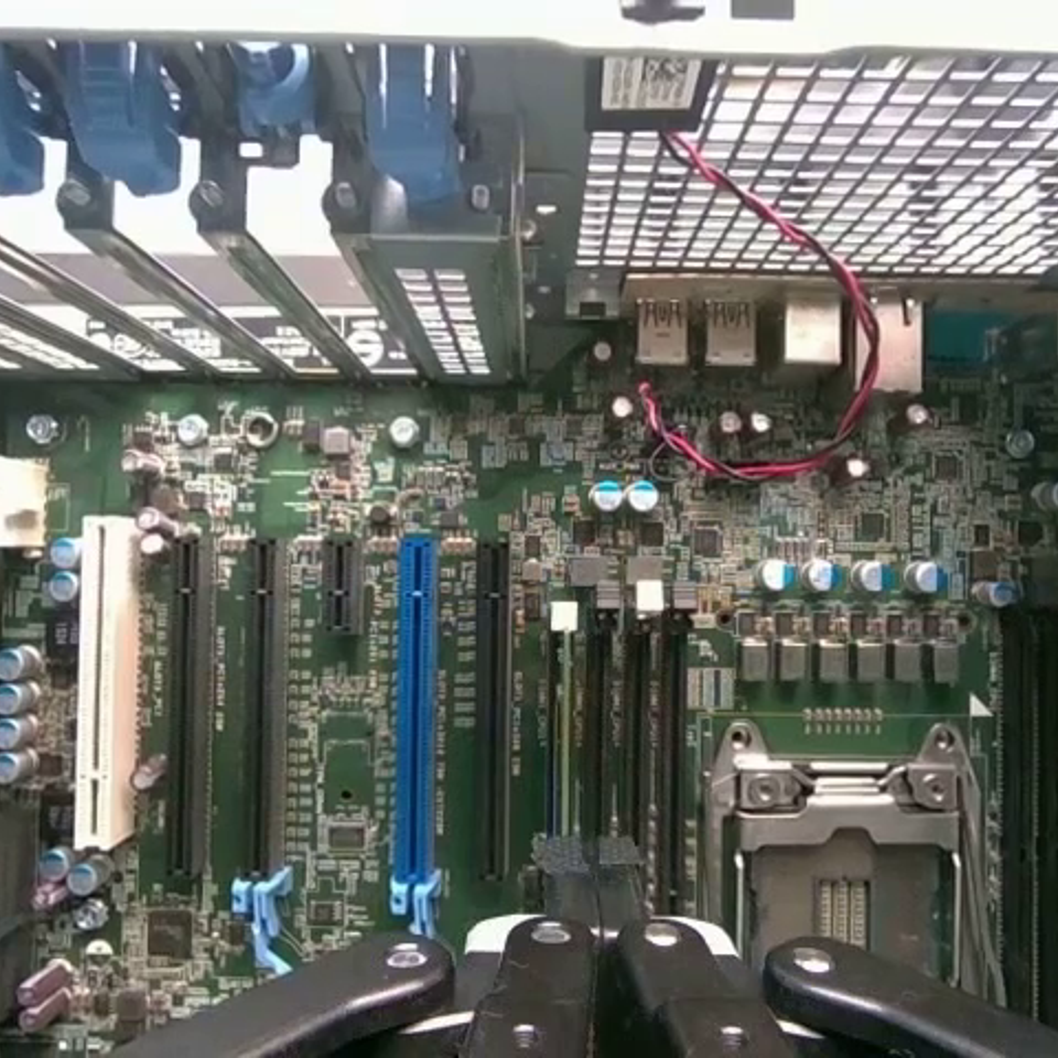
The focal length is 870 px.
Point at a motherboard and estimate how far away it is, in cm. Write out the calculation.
Position in the image: (446, 629)
Edges: (33, 715), (1001, 649)
Apparent span = √((1001 - 33)² + (715 - 649)²) = 970 px
Real span ≈ 26.7 cm
Depth = focal length · real span / apparent span = 870 · 26.7 / 970 = 23.9 cm
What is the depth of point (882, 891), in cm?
23.3
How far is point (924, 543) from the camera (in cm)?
24.0
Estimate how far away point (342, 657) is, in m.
0.24
